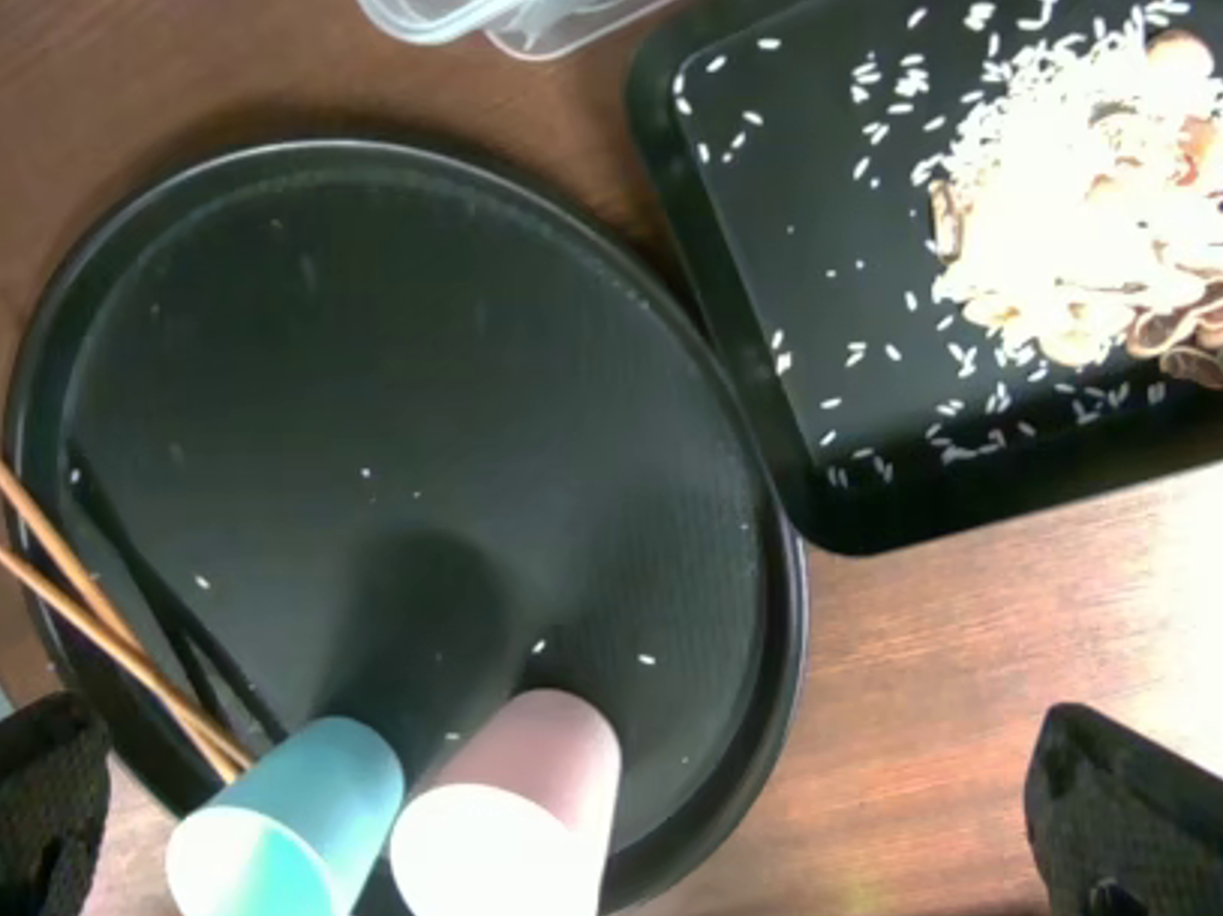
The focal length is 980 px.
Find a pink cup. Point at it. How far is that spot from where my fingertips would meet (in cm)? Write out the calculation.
Where the fingertips would meet: pixel (560, 752), depth ≈ 9.5 cm
Pink cup: pixel (500, 836), depth ≈ 33.5 cm
Forward = object depth - fingertip depth = 33.5 - 9.5 = 24.0 cm
Right of the fingertips ≈ -2.1 cm
Down from the fingertips ≈ 11.8 cm
Distance = sqrt(forward^2 + right^2 + down^2) = sqrt(24.0^2 + (-2.1)^2 + 11.8^2) = 26.8 cm
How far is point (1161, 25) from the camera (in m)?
0.293
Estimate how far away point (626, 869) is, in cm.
42.2
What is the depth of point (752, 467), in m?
0.363
